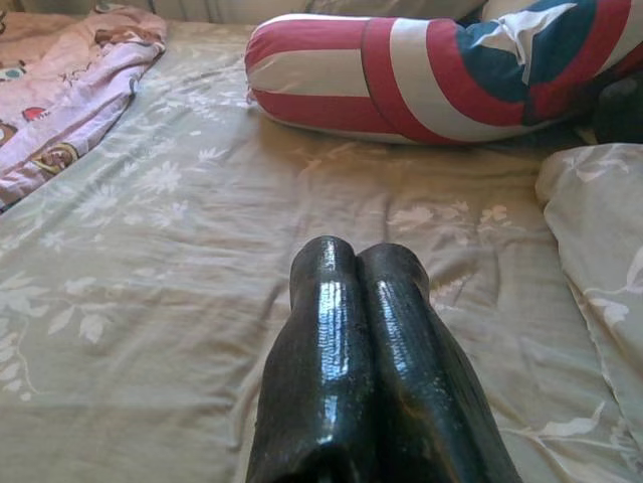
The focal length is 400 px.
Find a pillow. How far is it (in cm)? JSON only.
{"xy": [438, 81], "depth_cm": 62.4}
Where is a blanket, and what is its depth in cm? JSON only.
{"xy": [70, 72], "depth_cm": 92.8}
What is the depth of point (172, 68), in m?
1.026
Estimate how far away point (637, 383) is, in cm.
34.6
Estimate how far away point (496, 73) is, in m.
0.611
